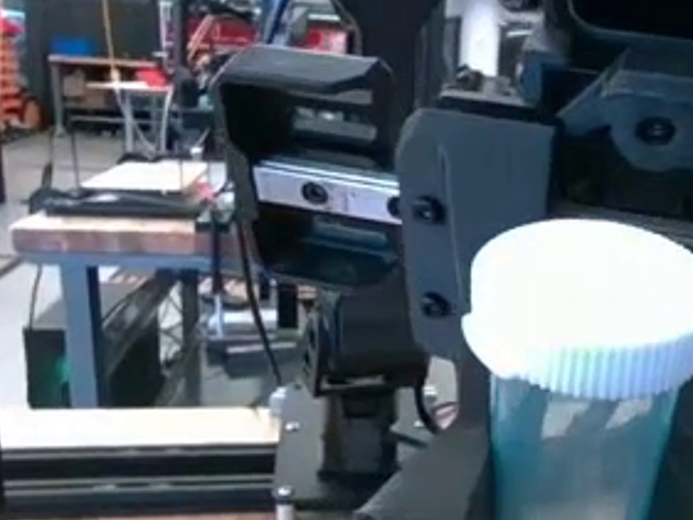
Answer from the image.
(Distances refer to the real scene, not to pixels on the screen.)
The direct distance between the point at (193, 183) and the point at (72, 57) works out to 147.8 in.
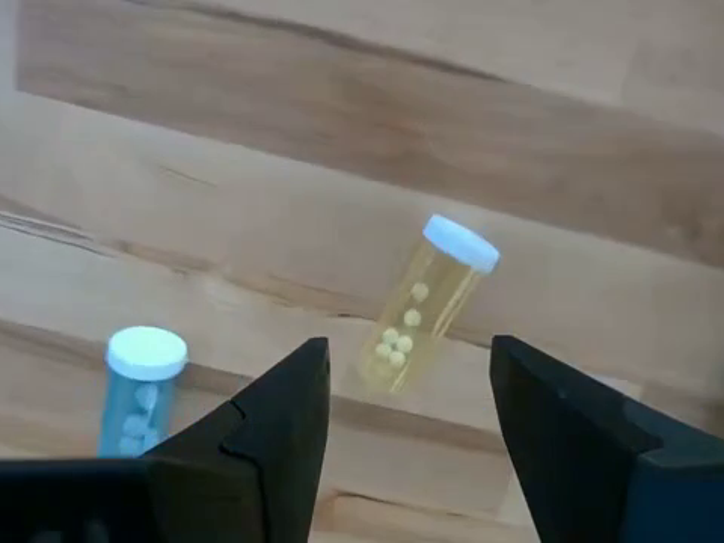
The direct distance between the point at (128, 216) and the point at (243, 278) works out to 1.9 in.
